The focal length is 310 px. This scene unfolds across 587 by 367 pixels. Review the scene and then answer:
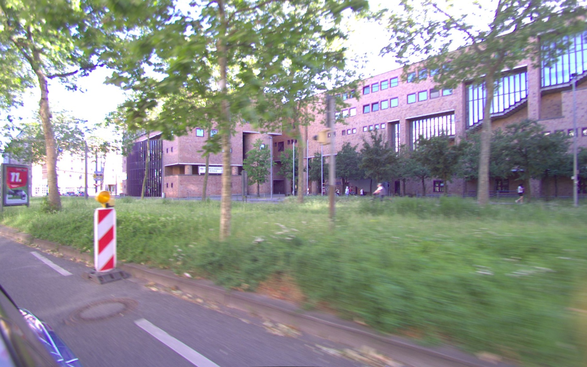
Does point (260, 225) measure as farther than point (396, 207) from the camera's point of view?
No

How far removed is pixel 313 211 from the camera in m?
15.7

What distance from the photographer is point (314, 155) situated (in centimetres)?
6416

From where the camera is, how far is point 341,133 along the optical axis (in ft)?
193

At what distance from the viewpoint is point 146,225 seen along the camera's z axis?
24.0ft

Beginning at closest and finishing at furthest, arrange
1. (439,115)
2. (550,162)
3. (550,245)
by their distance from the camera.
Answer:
(550,245) → (550,162) → (439,115)

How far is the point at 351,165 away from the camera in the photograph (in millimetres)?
41441

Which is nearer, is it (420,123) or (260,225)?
(260,225)

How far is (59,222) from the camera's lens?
8.80m

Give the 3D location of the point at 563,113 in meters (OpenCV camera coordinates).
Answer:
(31.38, -7.59, 34.82)

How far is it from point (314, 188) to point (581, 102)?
4221cm

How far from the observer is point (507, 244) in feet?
17.1

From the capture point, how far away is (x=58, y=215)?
1009cm

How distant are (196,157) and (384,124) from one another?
113ft

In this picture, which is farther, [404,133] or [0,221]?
[404,133]

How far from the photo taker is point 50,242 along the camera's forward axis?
771 centimetres

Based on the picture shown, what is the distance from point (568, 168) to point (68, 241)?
3352cm

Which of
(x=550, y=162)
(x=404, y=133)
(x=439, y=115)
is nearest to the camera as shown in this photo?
(x=550, y=162)

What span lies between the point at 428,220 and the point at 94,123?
41.1m

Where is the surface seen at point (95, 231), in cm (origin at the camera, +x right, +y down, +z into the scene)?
(-496, 121, 784)

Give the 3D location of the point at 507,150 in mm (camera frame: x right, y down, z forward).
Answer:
(15373, -2180, 21467)

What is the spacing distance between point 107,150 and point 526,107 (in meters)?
54.6

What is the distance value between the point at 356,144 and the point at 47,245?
5259 centimetres
